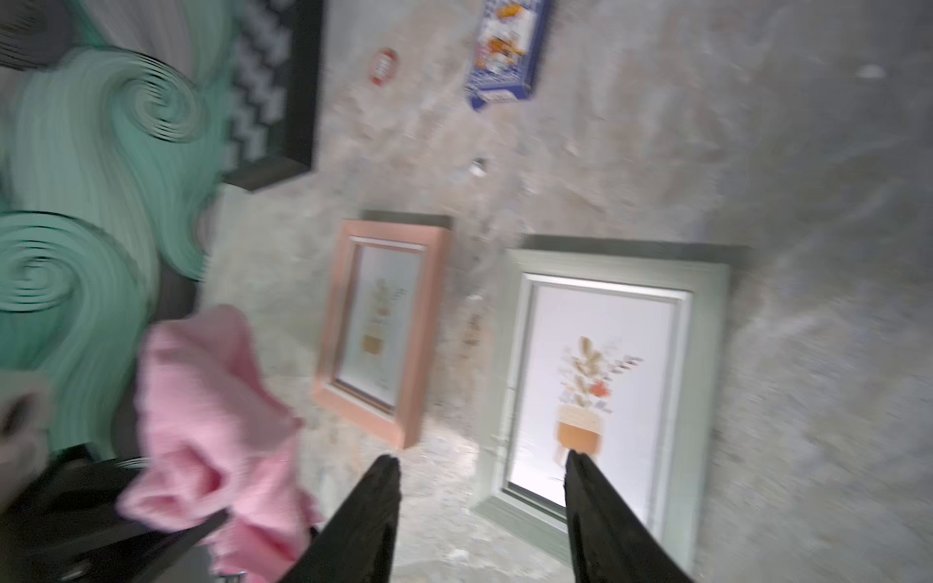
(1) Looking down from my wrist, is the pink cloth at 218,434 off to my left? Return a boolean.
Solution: True
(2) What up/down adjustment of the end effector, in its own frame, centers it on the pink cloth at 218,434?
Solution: Down: 4.9 cm
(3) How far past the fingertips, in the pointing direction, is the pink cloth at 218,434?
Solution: 5.6 cm
